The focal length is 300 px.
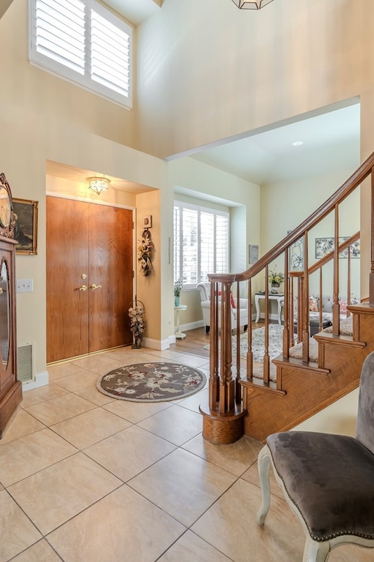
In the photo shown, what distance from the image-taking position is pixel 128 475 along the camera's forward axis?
6.36 ft

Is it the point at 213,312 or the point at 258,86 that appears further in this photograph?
the point at 258,86

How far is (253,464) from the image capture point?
6.73ft

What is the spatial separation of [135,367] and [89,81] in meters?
4.02

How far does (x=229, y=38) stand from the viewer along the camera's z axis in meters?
3.74

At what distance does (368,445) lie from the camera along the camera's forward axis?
1.41 metres

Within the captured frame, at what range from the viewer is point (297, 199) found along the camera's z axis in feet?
23.5

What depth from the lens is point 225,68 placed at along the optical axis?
3.79m

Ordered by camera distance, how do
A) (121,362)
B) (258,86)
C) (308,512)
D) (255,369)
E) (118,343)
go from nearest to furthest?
1. (308,512)
2. (255,369)
3. (258,86)
4. (121,362)
5. (118,343)

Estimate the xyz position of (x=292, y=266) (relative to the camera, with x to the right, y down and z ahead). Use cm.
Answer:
(241, -33, 700)

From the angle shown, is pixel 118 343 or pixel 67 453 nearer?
pixel 67 453

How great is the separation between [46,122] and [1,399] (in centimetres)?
286

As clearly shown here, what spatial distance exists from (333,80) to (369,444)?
320 centimetres

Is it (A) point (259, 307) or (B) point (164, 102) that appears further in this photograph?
(A) point (259, 307)

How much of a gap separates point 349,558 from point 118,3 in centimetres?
649

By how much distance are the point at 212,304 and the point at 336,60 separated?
8.90ft

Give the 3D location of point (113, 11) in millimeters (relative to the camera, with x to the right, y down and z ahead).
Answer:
(-1128, -4147, 4564)

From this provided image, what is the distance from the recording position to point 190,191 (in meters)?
5.88

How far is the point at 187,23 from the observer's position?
422cm

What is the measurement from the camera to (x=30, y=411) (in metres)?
2.78

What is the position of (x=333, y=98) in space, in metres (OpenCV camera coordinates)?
(1.44, -1.80, 2.98)

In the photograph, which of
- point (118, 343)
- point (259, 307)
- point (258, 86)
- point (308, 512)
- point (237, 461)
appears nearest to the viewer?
point (308, 512)

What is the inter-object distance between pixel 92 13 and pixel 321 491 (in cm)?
585
